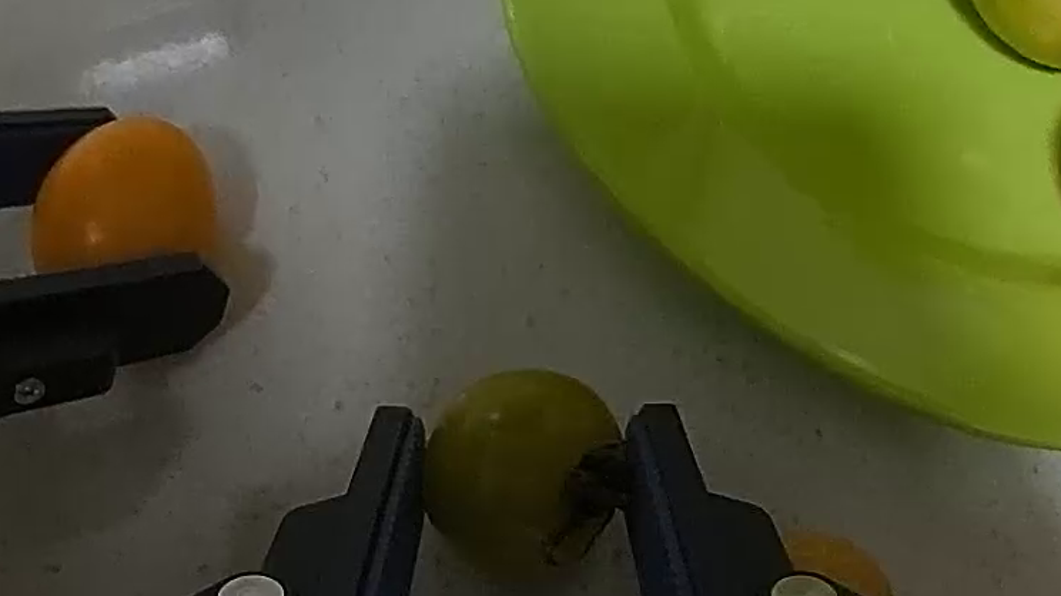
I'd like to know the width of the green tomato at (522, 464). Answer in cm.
2.6 centimetres
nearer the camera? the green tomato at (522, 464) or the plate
the green tomato
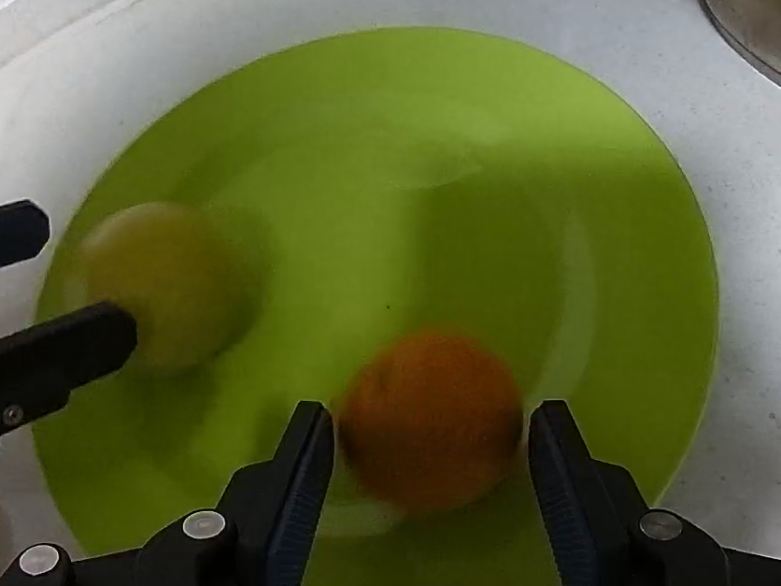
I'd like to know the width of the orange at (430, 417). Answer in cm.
4.1 centimetres
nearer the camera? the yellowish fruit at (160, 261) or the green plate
the yellowish fruit
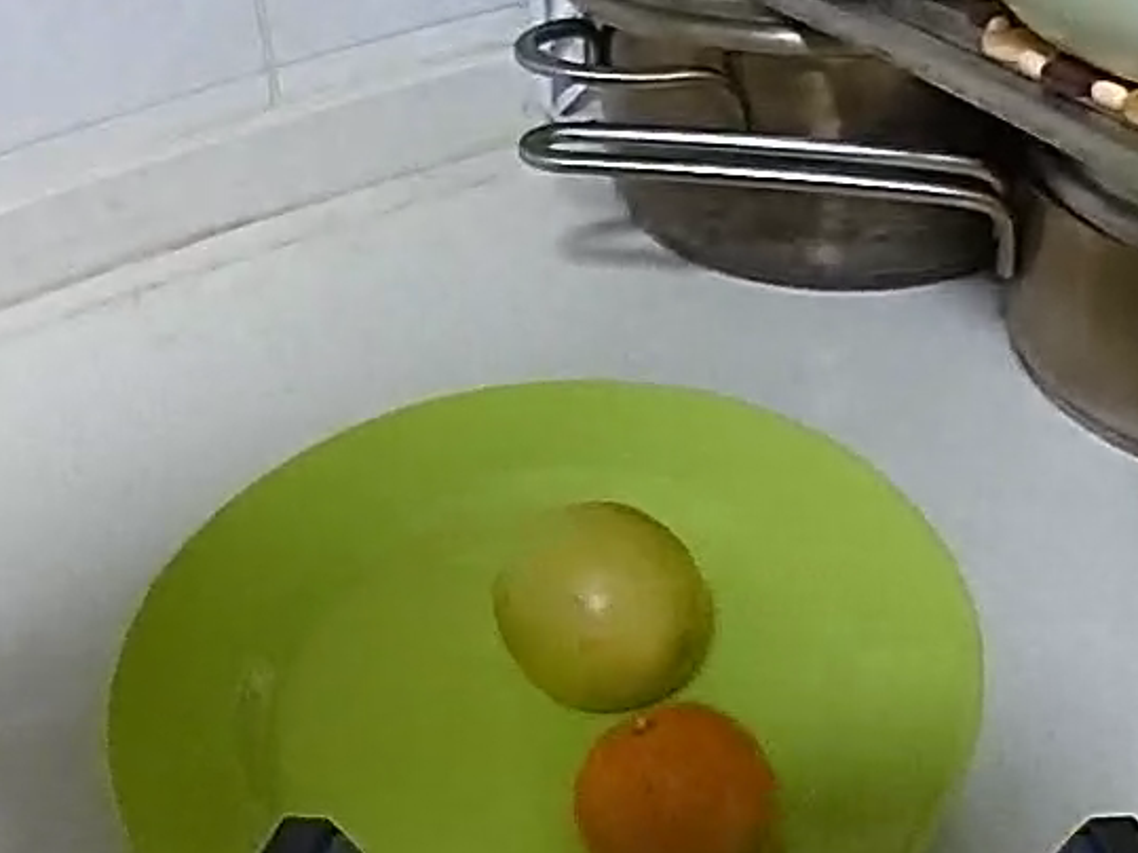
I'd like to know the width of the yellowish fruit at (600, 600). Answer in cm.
4.9 centimetres
